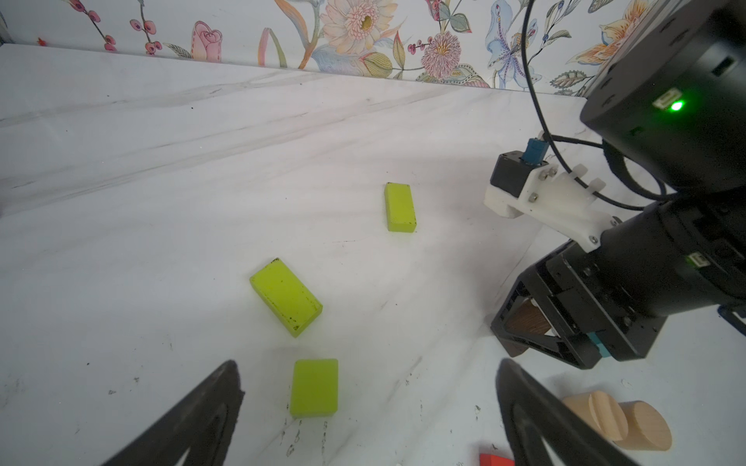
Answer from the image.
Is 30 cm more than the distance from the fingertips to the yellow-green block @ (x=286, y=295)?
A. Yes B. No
A.
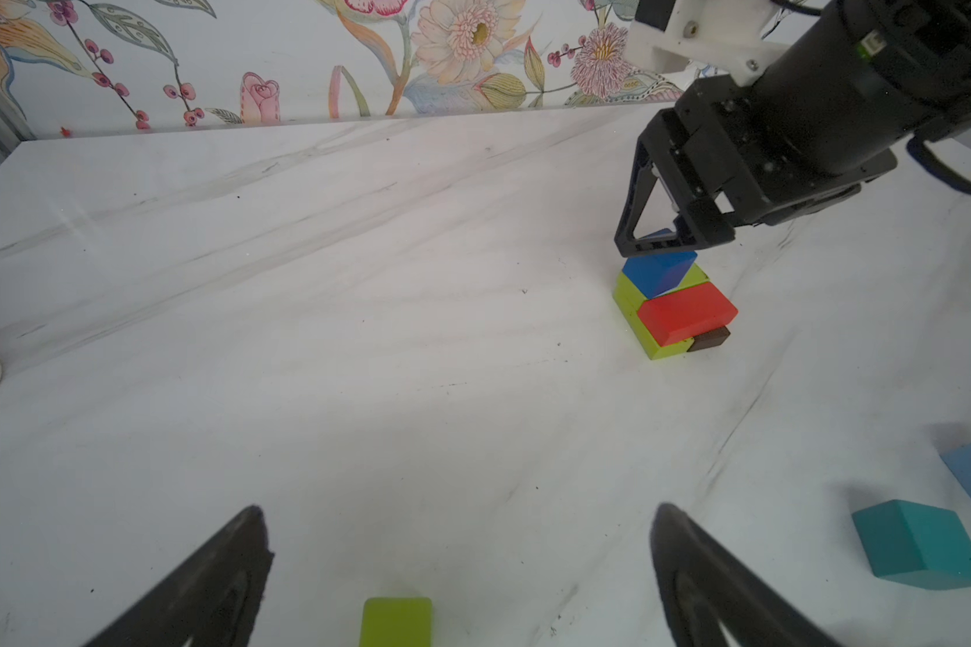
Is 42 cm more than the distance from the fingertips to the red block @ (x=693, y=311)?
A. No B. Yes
B.
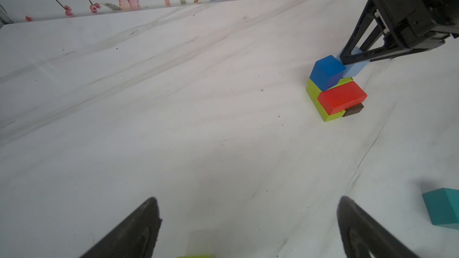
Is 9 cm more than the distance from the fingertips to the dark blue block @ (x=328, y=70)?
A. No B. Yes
A.
